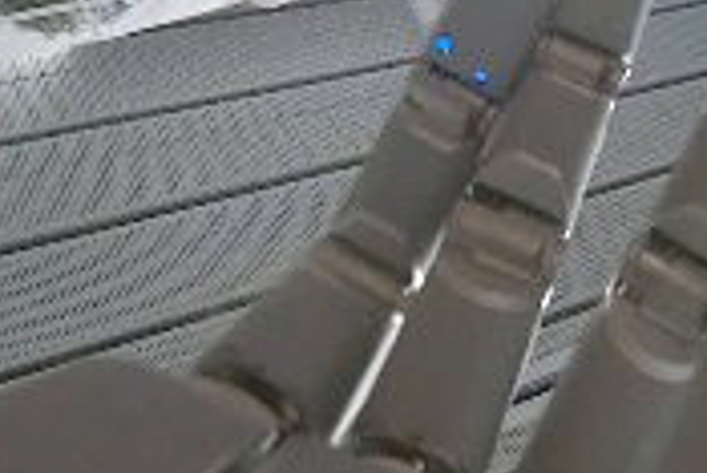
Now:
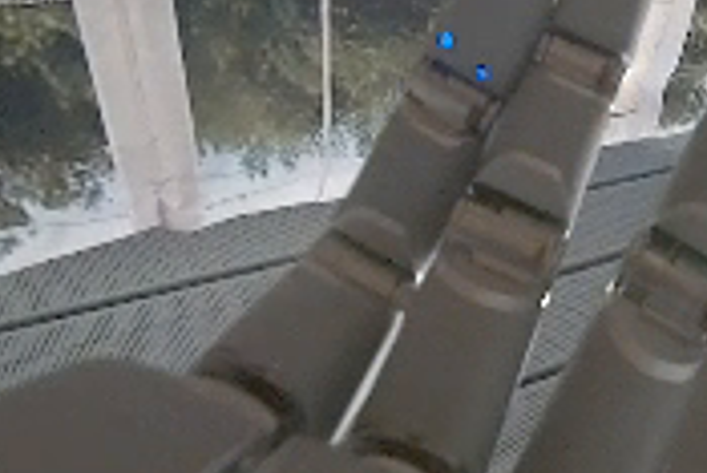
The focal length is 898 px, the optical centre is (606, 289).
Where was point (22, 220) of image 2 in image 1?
out of view
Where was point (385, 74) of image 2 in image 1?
out of view
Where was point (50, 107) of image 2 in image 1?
out of view
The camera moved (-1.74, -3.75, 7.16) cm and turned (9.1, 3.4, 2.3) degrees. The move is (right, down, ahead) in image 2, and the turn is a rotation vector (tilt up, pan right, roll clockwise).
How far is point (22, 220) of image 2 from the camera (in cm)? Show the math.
In image 1: out of view, so can't triangulate
Depth ≈ 46.7 cm
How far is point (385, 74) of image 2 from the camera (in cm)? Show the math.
In image 1: out of view, so can't triangulate
Depth ≈ 53.2 cm
